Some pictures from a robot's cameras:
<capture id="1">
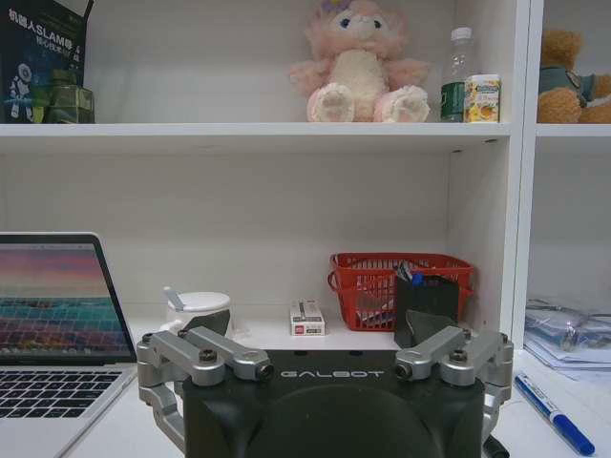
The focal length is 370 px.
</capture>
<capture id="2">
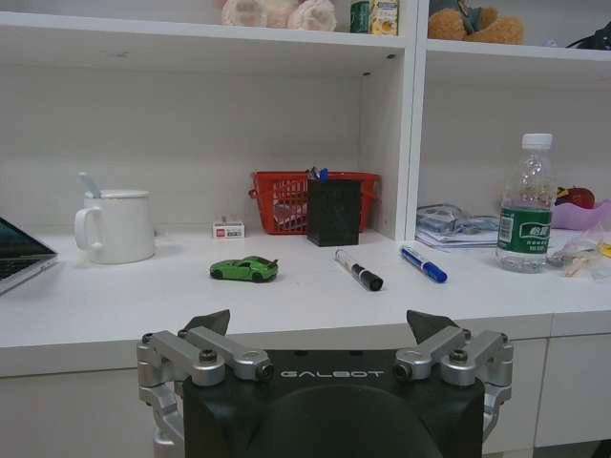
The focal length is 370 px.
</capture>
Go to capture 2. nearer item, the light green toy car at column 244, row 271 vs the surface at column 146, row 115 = light green toy car at column 244, row 271
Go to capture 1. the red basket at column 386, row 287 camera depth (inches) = 24.9
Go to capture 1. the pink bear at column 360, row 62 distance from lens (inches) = 25.5
